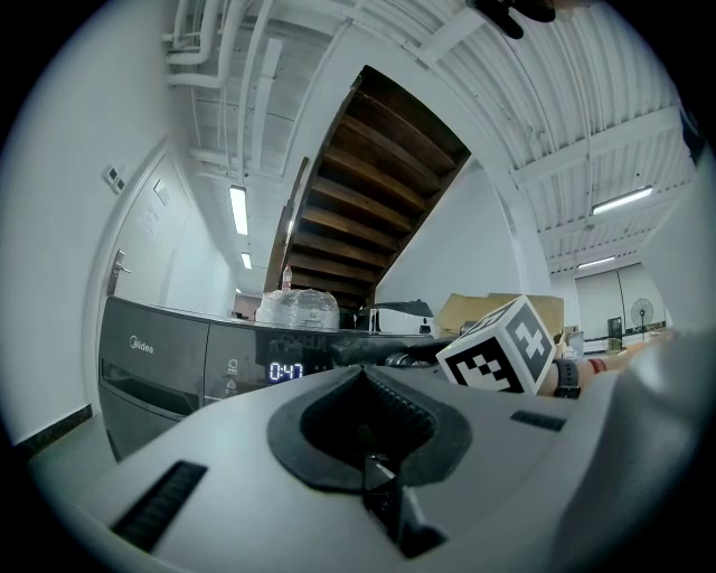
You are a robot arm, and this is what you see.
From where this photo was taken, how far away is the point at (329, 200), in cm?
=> 140.7 cm
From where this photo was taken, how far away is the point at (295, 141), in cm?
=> 117.7 cm
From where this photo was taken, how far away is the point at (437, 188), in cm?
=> 148.0 cm
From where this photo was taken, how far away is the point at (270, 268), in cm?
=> 174.0 cm
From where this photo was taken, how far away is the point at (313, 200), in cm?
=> 140.2 cm
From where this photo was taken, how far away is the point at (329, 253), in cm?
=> 174.5 cm
